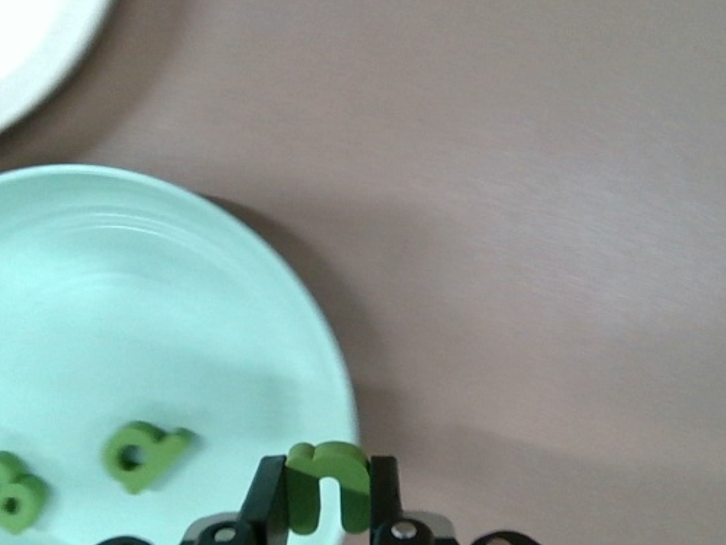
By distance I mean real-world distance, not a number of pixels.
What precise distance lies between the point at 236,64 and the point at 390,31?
59 mm

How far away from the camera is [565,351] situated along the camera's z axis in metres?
0.21

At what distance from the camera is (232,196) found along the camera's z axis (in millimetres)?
218

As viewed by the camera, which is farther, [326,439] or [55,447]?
[55,447]

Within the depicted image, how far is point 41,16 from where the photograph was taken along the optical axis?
0.678 ft

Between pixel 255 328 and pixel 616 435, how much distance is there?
5.73 inches

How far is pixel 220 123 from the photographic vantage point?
216 mm

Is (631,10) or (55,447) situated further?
(55,447)

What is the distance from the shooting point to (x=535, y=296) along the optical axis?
21.4cm

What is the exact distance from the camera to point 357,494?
0.15 metres

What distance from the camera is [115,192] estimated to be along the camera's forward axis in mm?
198

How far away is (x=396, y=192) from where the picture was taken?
21.4 cm

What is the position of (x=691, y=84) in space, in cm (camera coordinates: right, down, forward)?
(12.1, -6.9, 20.5)

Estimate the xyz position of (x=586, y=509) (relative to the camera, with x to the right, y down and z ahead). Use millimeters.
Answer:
(89, 94, 220)

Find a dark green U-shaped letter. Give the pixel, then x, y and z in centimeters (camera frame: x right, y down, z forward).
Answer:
(329, 470), at (-0.9, 5.3, 15.0)

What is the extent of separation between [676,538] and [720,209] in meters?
0.13

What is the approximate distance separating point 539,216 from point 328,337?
0.300 ft
